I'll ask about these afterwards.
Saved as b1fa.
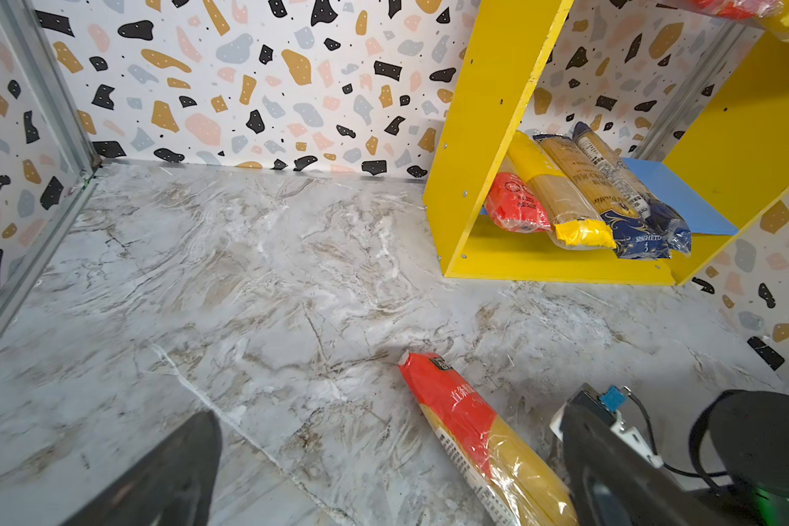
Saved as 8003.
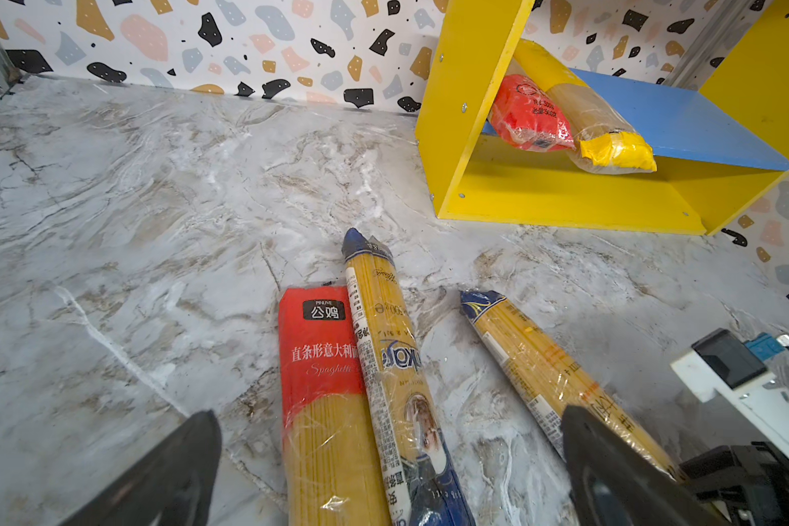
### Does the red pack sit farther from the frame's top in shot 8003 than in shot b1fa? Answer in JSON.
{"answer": "no"}

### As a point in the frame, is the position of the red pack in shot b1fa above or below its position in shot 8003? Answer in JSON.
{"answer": "below"}

